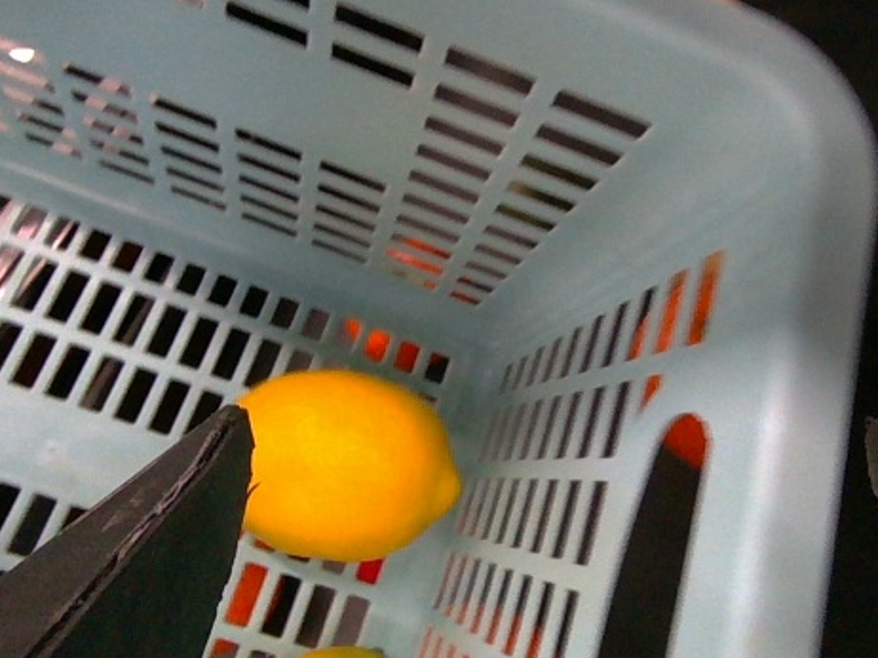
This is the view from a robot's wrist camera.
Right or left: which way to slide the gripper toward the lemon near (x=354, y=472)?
Left.
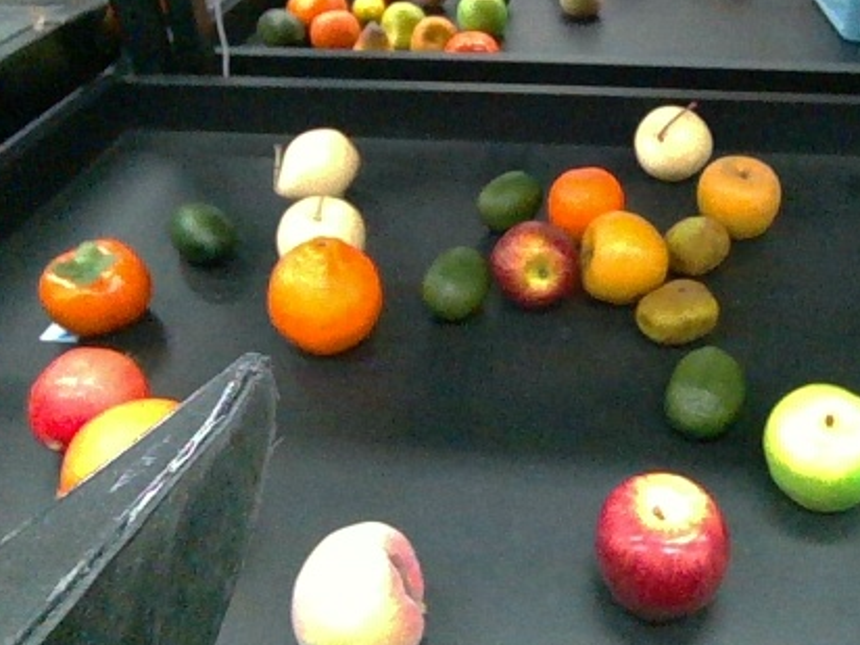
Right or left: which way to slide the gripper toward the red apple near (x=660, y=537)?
Right.
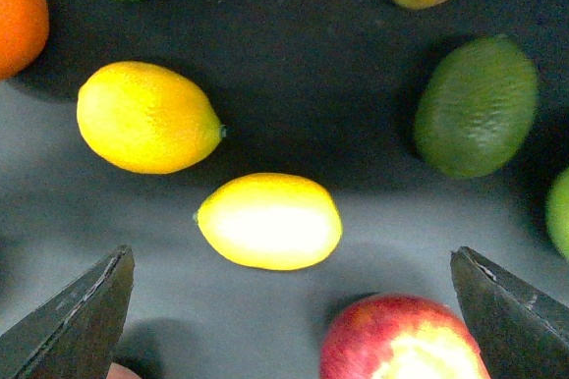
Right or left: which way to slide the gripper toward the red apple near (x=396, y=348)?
Right.
